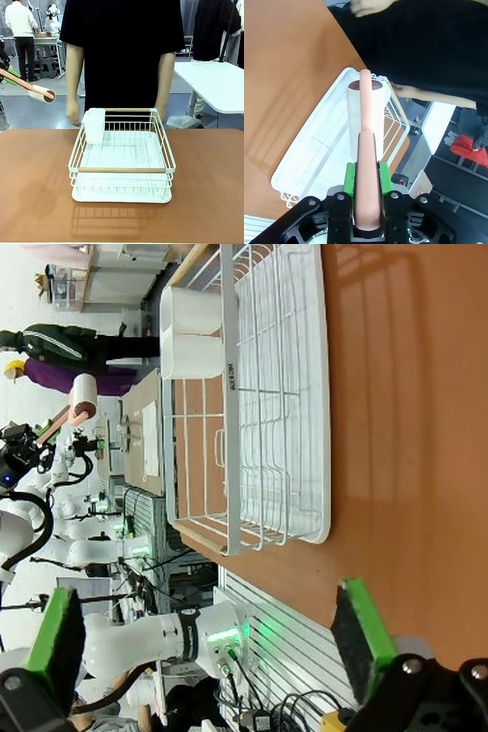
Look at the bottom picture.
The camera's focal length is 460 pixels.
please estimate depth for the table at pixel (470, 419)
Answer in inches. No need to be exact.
15 in
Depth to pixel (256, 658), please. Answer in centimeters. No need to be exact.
104 cm
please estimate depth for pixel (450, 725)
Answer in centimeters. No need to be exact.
11 cm
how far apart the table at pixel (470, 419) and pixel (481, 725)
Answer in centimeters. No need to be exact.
34 cm
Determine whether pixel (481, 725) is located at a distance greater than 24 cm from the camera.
No
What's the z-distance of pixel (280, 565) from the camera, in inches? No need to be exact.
30 in
